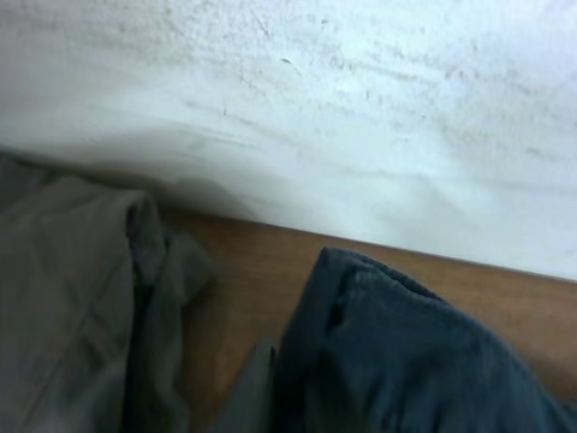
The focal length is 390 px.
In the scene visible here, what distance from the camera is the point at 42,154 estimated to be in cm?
22.1

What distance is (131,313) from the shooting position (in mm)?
154

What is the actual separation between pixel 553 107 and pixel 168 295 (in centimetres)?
17.9

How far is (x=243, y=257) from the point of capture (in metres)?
0.239

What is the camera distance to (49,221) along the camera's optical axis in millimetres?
160

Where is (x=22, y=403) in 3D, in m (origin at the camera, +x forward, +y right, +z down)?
(0.131, -0.089, 0.063)

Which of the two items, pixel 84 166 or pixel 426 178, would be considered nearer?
pixel 426 178

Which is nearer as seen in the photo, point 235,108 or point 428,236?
point 235,108

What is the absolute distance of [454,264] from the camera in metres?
0.258

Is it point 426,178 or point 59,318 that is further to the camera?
point 426,178

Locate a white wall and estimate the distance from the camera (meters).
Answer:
(388,95), 0.154 meters

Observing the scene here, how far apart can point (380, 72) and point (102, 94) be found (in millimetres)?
121

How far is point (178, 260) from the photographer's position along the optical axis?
193 mm

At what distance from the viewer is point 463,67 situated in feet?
0.455

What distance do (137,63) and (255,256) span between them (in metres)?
0.127

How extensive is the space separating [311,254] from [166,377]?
11.2 centimetres

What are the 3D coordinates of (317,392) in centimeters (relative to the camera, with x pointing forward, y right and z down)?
(6.6, 0.5, 3.0)

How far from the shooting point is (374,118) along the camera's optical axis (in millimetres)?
165
